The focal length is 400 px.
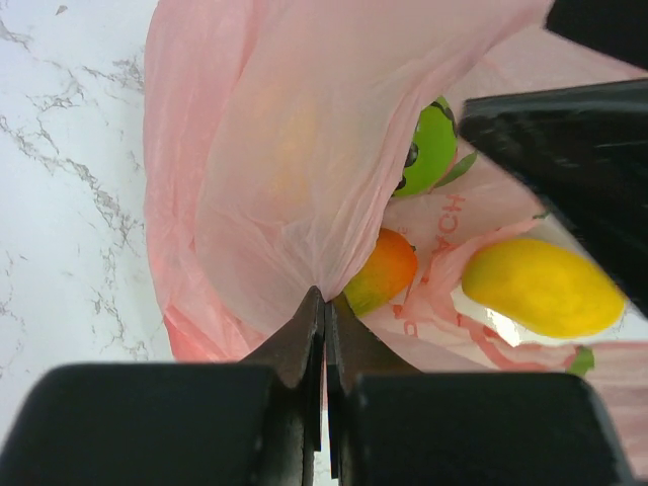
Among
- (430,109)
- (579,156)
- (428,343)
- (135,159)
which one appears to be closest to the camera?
(579,156)

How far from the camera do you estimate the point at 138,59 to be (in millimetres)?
343

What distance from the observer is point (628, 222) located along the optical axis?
0.338 feet

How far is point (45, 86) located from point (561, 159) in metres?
0.418

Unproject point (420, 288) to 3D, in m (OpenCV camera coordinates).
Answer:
(0.067, 0.032, 0.294)

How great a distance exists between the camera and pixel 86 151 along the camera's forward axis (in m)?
0.350

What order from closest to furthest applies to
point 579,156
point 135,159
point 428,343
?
point 579,156 → point 428,343 → point 135,159

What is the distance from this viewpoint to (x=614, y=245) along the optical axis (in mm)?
106

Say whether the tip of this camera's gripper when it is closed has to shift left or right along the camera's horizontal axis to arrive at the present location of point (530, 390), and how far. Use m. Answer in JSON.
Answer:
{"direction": "right", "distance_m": 0.018}

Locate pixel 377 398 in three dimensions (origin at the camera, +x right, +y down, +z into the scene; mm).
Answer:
(4, 13, 33)

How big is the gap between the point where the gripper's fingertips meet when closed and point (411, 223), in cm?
18.2

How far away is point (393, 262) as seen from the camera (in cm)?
28.0

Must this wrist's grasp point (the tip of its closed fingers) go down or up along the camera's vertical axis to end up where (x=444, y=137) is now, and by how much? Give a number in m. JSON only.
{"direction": "up", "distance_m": 0.090}

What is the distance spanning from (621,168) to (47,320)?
17.03 inches

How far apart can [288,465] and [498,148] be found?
10.0 cm

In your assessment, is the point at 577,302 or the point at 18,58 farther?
the point at 18,58

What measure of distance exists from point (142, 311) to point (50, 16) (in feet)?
0.896

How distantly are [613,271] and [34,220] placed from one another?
42.8cm

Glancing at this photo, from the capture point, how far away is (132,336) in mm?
354

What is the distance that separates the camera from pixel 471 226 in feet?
1.005

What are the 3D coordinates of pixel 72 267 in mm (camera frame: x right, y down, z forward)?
(-233, 21, 356)

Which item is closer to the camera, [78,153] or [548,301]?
[548,301]

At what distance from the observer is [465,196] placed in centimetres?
30.7

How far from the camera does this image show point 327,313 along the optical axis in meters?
0.117

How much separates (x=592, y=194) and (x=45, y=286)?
0.420 metres

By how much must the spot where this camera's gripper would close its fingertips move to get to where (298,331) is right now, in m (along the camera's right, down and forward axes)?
(-0.006, 0.003, -0.050)

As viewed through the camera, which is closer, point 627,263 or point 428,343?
point 627,263
